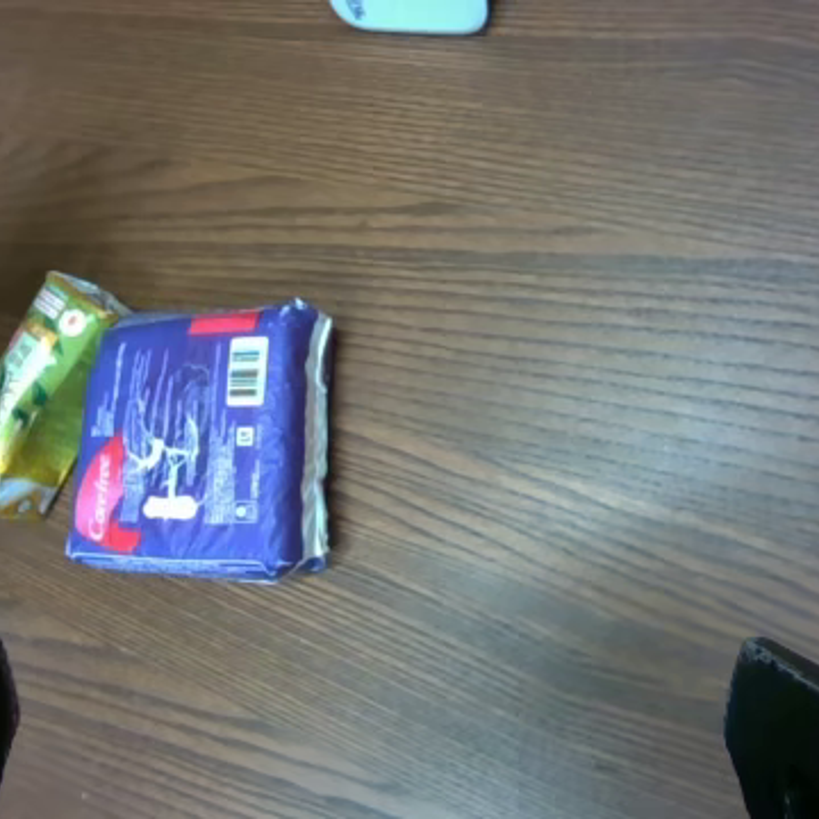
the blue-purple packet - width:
4.8 in
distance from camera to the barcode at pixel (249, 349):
13.5 in
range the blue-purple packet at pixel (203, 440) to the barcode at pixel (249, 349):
1.9 in
